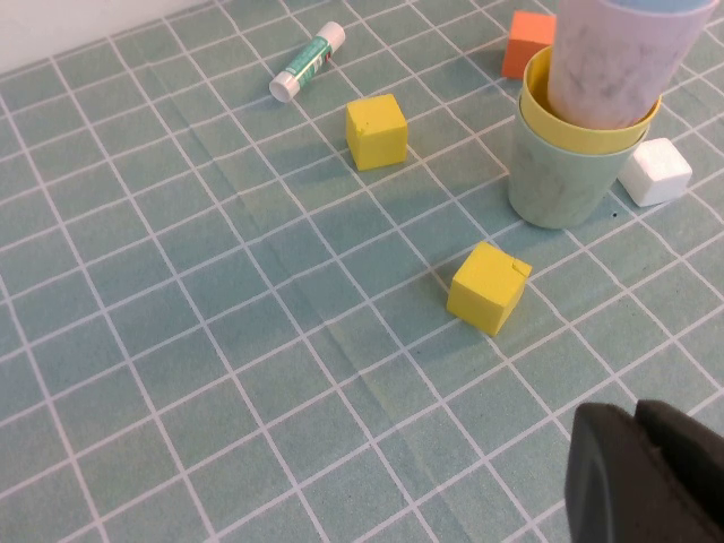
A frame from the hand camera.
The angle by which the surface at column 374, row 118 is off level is 2°.
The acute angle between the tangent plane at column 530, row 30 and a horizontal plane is 4°.
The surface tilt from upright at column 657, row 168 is 88°.
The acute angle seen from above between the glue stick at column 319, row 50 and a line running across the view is 56°.
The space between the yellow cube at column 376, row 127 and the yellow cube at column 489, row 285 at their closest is 4 inches.
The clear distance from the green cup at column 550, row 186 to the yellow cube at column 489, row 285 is 2 inches.
